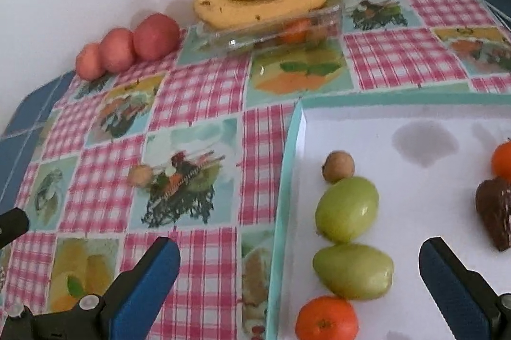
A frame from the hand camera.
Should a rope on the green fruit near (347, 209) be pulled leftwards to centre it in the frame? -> Yes
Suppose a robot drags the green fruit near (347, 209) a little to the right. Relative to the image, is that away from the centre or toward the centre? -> Away from the centre
